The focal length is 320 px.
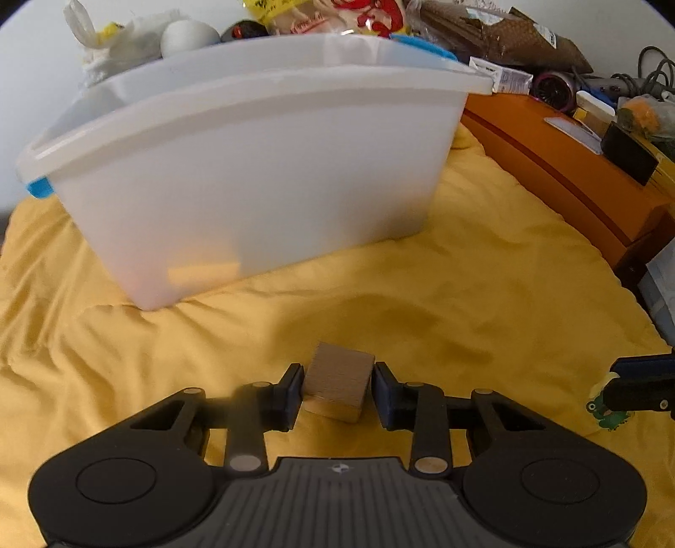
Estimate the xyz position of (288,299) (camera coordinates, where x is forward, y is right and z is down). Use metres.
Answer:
(0.202, -0.032, 0.000)

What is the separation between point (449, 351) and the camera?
18.5 centimetres

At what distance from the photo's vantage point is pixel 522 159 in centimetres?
31.5

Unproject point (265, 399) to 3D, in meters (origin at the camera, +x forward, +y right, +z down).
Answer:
(0.100, -0.024, 0.034)

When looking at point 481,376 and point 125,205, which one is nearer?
point 125,205

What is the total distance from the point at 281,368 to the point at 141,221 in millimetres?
114

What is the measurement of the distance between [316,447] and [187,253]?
0.437 ft

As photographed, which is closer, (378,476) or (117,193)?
(378,476)

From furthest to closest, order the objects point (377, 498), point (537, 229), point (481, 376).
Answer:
point (537, 229)
point (481, 376)
point (377, 498)

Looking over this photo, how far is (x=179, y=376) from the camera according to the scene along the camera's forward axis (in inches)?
6.55

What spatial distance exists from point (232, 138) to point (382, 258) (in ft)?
0.462

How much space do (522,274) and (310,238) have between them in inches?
6.75

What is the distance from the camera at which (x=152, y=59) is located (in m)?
0.332

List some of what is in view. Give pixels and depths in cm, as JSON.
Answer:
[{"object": "hair dryer", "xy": [557, 90], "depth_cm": 31.6}, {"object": "white plastic bin", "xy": [252, 168], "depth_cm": 14.6}, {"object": "wooden block", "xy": [340, 385], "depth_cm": 14.0}, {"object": "yellow blanket", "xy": [464, 295], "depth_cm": 21.4}]

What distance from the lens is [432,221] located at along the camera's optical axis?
26.4 cm

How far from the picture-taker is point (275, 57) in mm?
224

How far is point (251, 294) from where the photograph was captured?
202mm

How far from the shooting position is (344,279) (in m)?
0.218
